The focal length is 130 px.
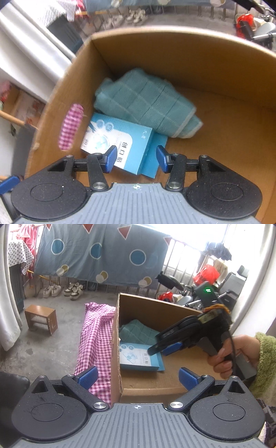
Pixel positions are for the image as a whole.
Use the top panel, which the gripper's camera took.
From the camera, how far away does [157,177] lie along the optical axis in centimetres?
16.8

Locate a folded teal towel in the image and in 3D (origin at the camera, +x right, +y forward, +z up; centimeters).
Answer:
(146, 103), at (1.3, 19.0, 2.1)

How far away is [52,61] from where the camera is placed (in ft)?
2.486

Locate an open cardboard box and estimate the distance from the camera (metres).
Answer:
[172, 51], 0.157 metres

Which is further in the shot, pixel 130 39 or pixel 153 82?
pixel 153 82

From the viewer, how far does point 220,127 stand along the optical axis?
0.568ft

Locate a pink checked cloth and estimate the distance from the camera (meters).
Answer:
[70, 127], 0.169 meters

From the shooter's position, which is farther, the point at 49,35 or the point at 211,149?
the point at 49,35

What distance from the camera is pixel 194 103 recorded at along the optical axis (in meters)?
0.200

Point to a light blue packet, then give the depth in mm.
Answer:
(120,143), 181 mm

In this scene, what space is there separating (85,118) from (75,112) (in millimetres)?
23

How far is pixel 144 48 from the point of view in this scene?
166mm

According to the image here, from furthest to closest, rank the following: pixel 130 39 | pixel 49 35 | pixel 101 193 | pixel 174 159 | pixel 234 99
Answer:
pixel 49 35, pixel 234 99, pixel 130 39, pixel 174 159, pixel 101 193

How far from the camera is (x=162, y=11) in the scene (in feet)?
3.627

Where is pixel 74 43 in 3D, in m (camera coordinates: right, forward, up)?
(-0.661, 1.067, 0.785)

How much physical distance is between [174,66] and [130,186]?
17.7cm

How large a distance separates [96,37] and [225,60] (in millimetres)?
192

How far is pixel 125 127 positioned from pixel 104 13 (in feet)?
6.071

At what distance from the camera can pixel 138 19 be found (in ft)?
3.571

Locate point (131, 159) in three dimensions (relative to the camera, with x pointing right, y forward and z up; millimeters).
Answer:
(-8, 168, -57)

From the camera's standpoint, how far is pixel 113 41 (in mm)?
167
